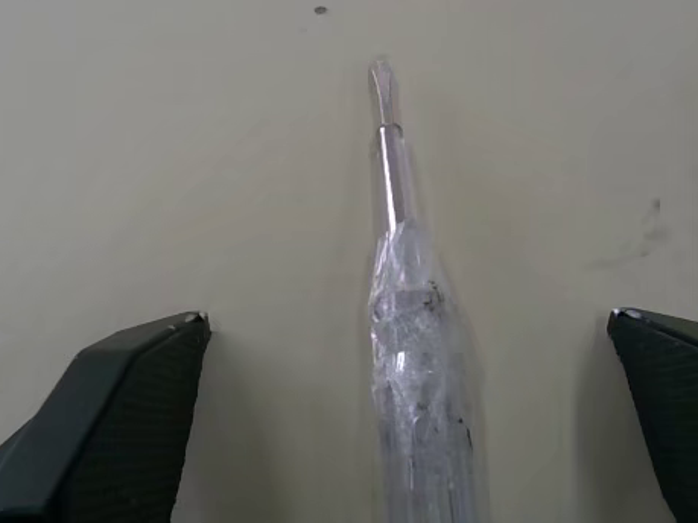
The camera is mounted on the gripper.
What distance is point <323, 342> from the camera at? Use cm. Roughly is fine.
10 centimetres.
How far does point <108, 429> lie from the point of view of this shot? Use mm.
65 millimetres.
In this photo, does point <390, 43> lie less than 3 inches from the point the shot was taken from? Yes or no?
No.
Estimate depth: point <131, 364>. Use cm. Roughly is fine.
7 centimetres.
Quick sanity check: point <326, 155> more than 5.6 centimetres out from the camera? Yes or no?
Yes.
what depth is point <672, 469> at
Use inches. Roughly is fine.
3 inches.
